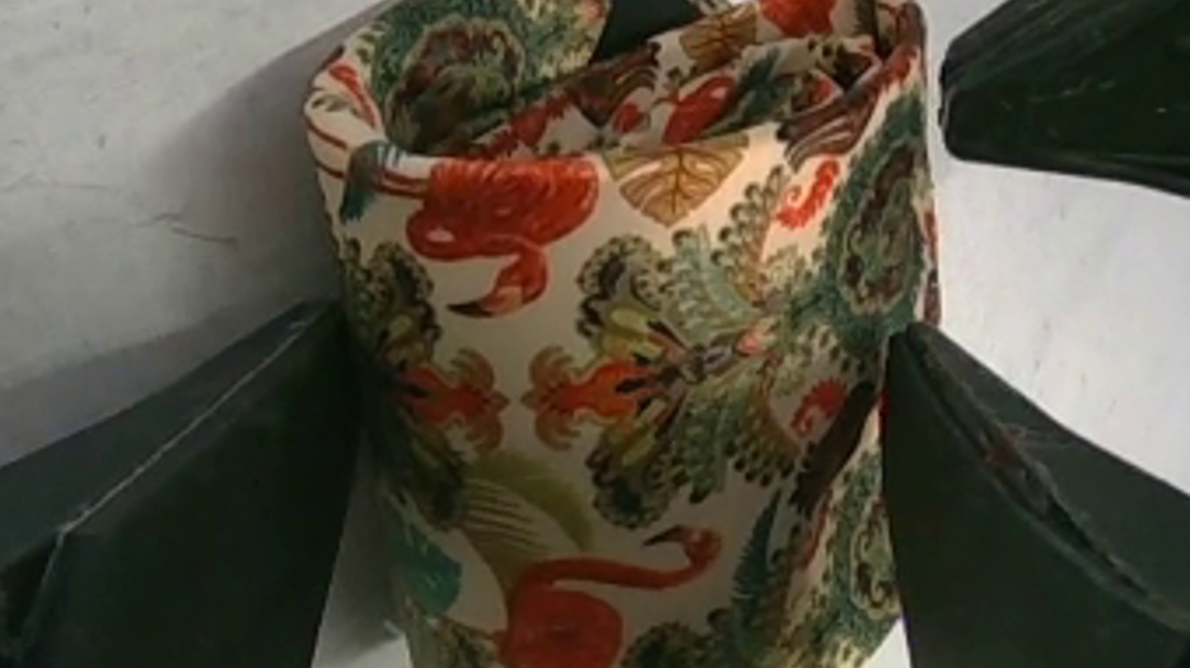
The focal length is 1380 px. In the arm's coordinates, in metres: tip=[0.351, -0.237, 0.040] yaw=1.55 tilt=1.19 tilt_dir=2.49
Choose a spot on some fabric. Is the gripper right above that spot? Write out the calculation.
Fabric: pixel (638, 267)
Where the gripper would land: (611, 345)
Offset right in the image ~ -0.021 m
Offset up in the image ~ 0.011 m
Image right, in the arm's axes = (cos(yaw), sin(yaw)) = (cos(1.55), sin(1.55)) = (0.021, 1.000)
Image up, in the arm's axes = (-sin(yaw), cos(yaw)) = (-1.000, 0.021)
Move = offset right * image right + offset up * image up = -0.021 * (0.021, 1.000) + 0.011 * (-1.000, 0.021) = (-0.011, -0.021) m
New position = tip + move = (0.351, -0.237) + (-0.011, -0.021) = (0.340, -0.258) m
Distance to move = sqrt((-0.011)**2 + (-0.021)**2) = 0.024 m
Lined up (within 0.02 m)? 0.024 >= 0.02, so no
